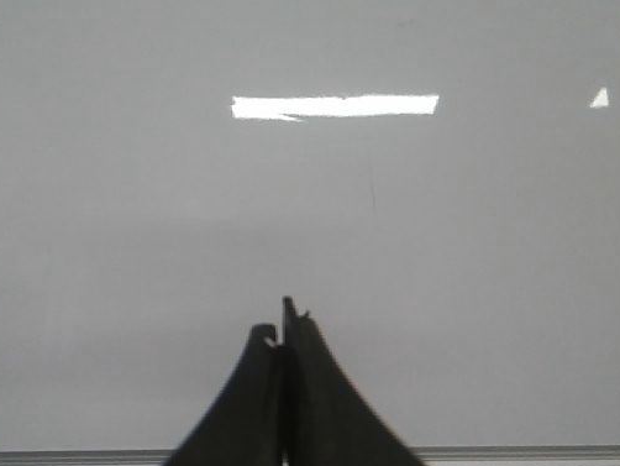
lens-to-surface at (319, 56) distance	34 cm.
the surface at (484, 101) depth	34 cm.
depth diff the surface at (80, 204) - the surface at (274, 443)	27 cm.
